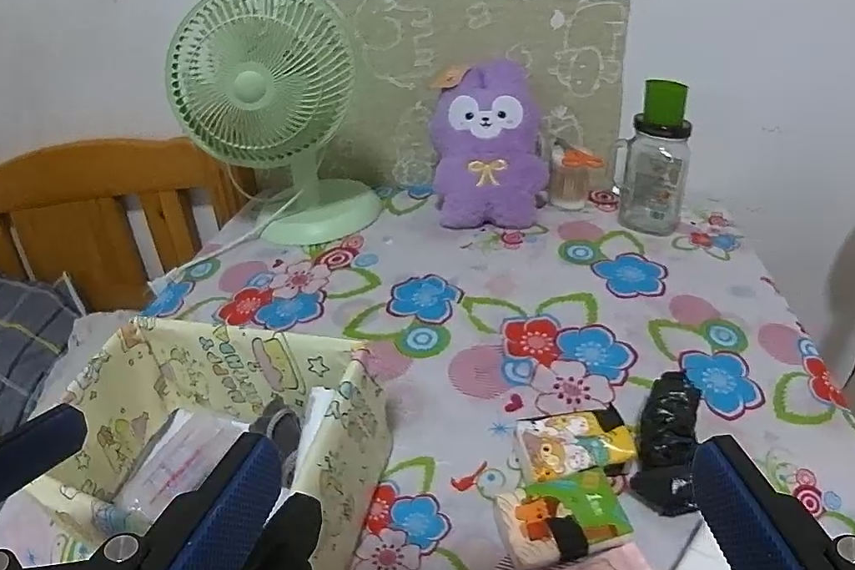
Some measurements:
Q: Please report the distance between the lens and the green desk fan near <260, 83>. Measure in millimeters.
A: From the viewpoint of this photo, the green desk fan near <260, 83> is 444 mm away.
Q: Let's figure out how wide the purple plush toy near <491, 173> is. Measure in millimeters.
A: Edge to edge, the purple plush toy near <491, 173> spans 124 mm.
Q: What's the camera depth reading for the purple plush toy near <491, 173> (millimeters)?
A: The purple plush toy near <491, 173> appears at a camera distance of 593 mm.
